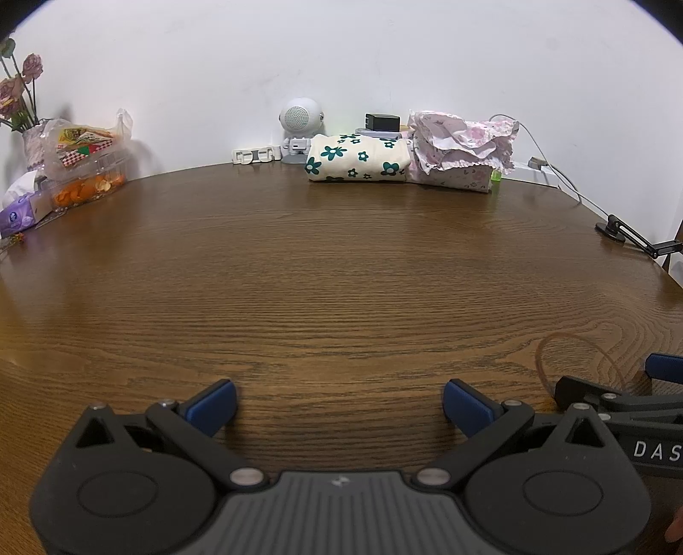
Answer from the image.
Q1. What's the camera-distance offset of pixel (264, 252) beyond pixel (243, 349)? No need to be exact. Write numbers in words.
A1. Nine centimetres

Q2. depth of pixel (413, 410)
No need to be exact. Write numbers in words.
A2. Fifteen centimetres

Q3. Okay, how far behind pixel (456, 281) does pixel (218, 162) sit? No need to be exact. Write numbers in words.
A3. Thirty-eight centimetres

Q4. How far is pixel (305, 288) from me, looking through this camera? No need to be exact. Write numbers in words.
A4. Twenty-three centimetres

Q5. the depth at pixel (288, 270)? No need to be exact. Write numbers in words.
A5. Twenty-five centimetres

